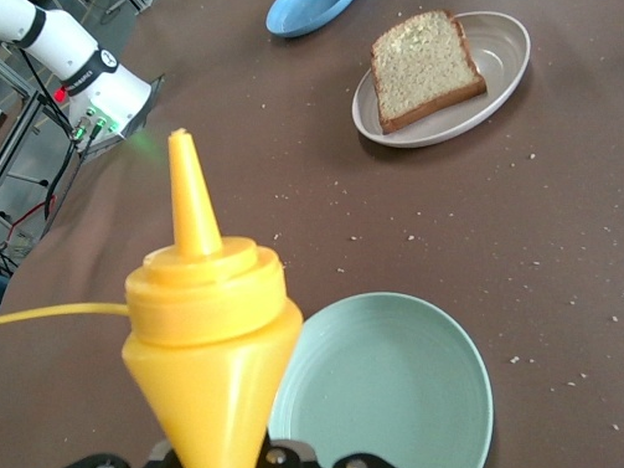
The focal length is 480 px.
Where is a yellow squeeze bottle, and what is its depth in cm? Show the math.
Location: (216, 324)
Edge pixels: (129, 317), (287, 361)
Span in the image = sqrt((287 - 129)^2 + (361 - 317)^2) = 164 px
Real span: about 3.8 cm
Distance from the camera = focal length * real span / span in the image = 480 * 3.8 / 164 = 11.1 cm
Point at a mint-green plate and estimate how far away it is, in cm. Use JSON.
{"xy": [385, 380], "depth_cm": 39.5}
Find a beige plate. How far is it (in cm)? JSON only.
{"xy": [498, 36], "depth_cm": 52.5}
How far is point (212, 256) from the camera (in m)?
0.111
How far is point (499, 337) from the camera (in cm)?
36.7
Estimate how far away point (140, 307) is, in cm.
10.8
